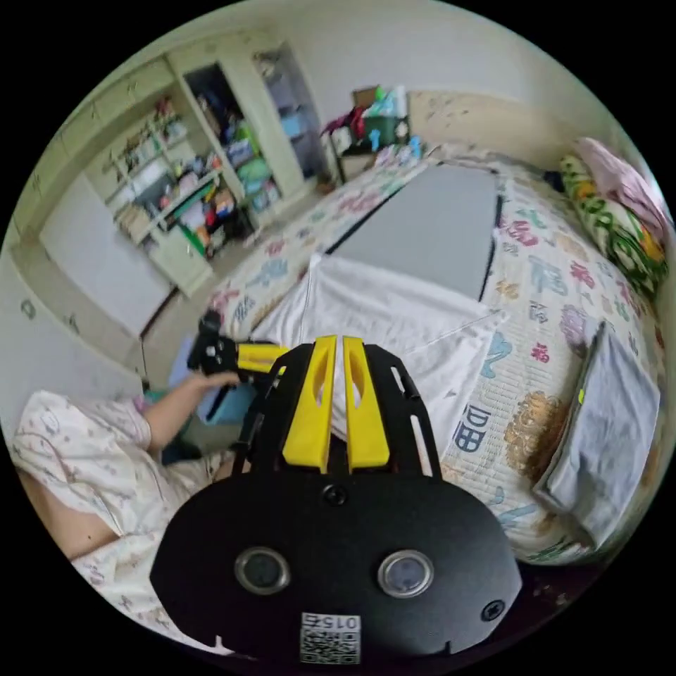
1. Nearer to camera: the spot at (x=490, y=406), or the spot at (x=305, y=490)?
That's the spot at (x=305, y=490).
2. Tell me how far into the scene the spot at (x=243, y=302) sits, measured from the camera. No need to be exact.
Roughly 93 cm.
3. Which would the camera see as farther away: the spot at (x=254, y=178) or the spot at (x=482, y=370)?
The spot at (x=254, y=178) is the farther one.
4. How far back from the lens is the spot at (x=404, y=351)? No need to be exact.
Looks like 55 cm.
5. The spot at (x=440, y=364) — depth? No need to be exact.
Approximately 51 cm.
